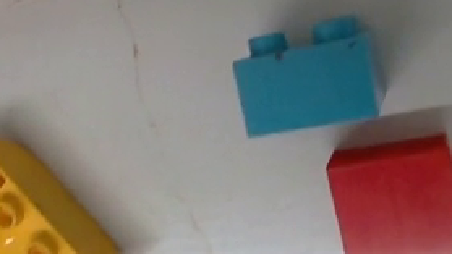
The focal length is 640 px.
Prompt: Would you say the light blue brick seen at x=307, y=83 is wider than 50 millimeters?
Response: no

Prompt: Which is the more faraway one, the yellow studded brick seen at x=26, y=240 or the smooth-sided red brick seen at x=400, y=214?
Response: the yellow studded brick

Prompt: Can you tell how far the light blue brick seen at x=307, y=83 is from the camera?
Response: 148 millimeters

